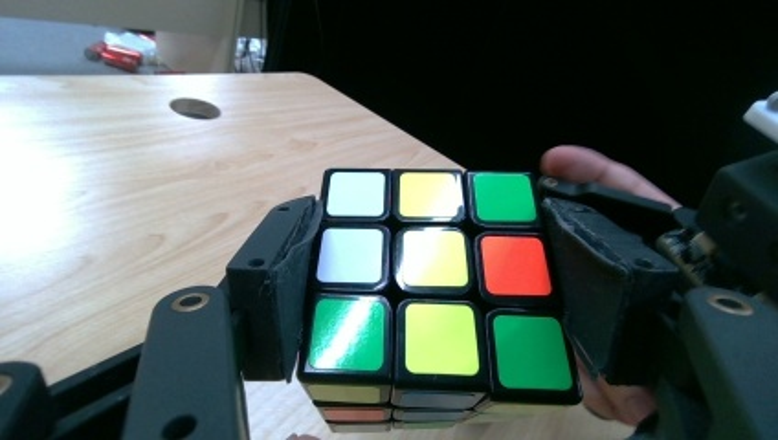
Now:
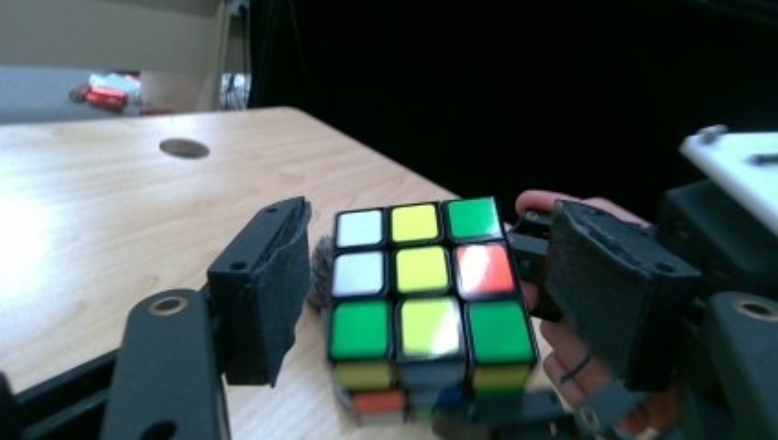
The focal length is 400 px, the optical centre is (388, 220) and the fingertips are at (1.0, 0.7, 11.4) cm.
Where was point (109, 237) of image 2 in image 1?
[116, 193]
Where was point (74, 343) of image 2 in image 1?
[78, 297]
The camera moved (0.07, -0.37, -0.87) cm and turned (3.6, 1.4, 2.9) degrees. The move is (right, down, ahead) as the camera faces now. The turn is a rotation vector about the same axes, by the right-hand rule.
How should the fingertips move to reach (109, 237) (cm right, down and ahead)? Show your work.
Match in image 1: (116, 193)
Lens distortion: small
Corrected for the turn = (116, 193) rotated by (-3.6, -1.4, -2.9) degrees = (101, 232)
Parallax in x = 101 - 109 = -8 px, too small to triangulate
Depth ≈ 28.2 cm
Right of the camera ≈ -19.9 cm
Down from the camera ≈ 1.2 cm
From the fingertips = (right, down, depth) - fingertips = (-19.9, 1.2, 28.2) - (1.0, 0.7, 11.4) = (-20.9, 0.5, 16.8) cm
Between the fingers? no
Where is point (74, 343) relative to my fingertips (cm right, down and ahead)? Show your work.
Match in image 1: (78, 297)
Lens distortion: small
Corrected for the turn = (78, 297) rotated by (-3.6, -1.4, -2.9) degrees = (62, 342)
Parallax in x = 62 - 74 = -12 px
Pixels from centre = 62 - 388 = -326 px
Depth = (focal length * move right - pixels from centre * move ahead) / parallax = (400 * 0.07 - (-326) * (-0.87)) / (-12) = (28 - 283.62) / (-12) = -255.62 / (-12) = 21.3 cm
Right of the camera ≈ -17.0 cm
Down from the camera ≈ 6.7 cm
From the fingertips = (right, down, depth) - fingertips = (-17.0, 6.7, 21.3) - (1.0, 0.7, 11.4) = (-18.0, 6.0, 9.9) cm
Between the fingers? no
